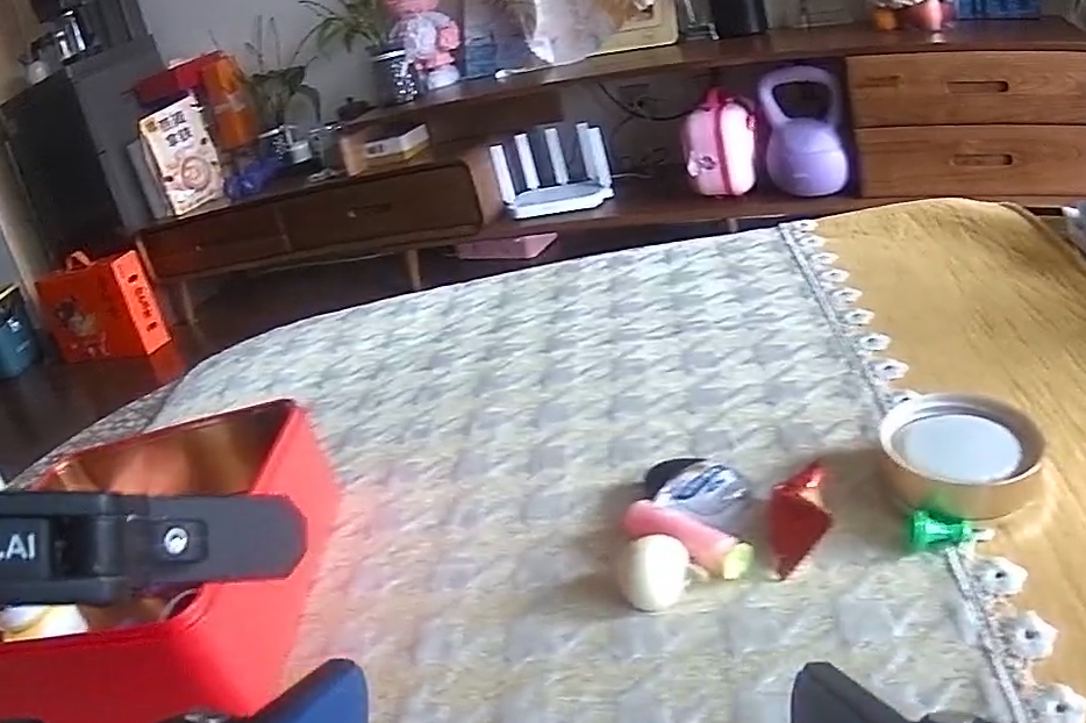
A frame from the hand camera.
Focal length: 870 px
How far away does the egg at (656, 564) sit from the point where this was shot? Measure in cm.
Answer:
roughly 33.9 centimetres
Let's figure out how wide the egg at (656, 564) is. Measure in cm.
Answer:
roughly 2.9 centimetres
